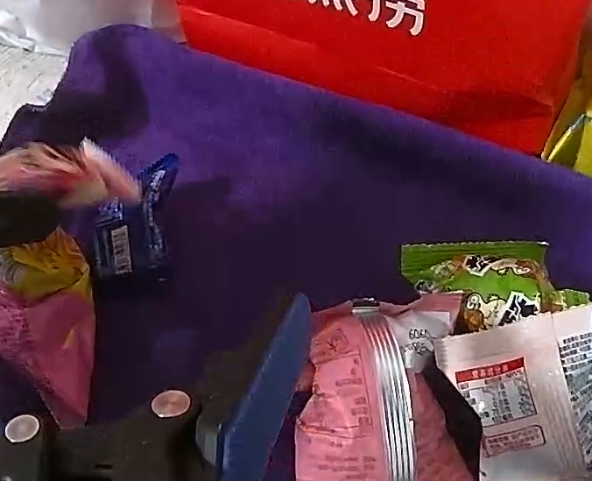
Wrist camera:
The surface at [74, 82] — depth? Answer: approx. 11 in
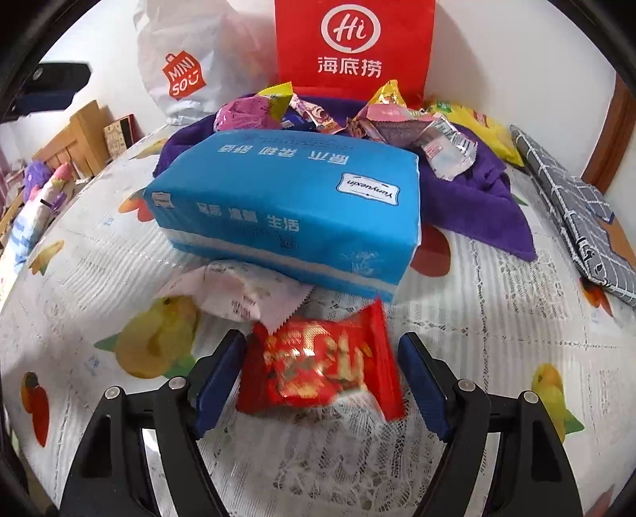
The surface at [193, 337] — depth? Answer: approx. 5 in
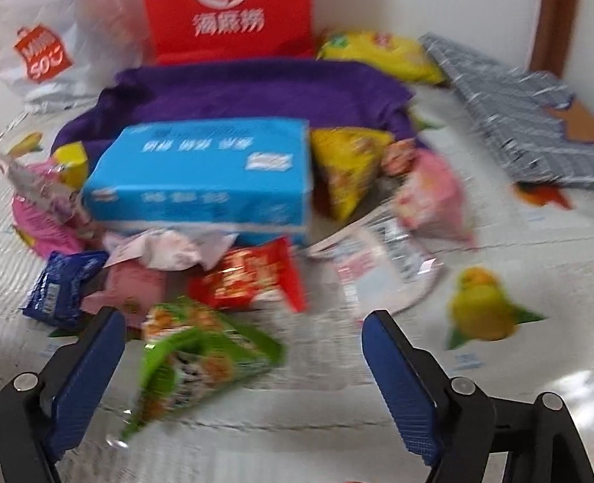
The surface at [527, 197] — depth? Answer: approx. 11 in
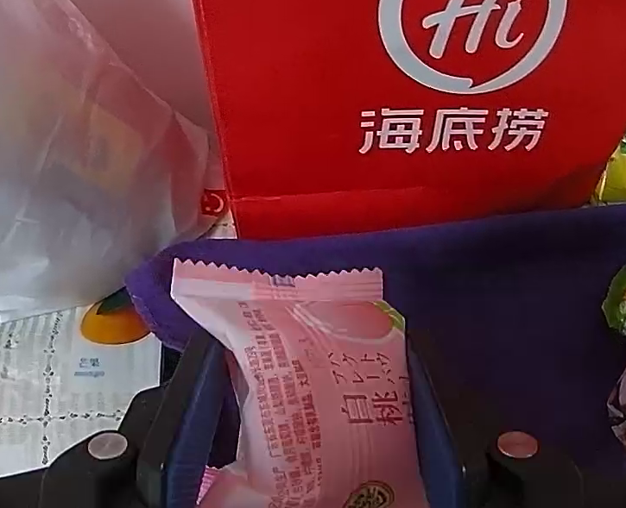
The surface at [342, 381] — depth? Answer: approx. 4 in
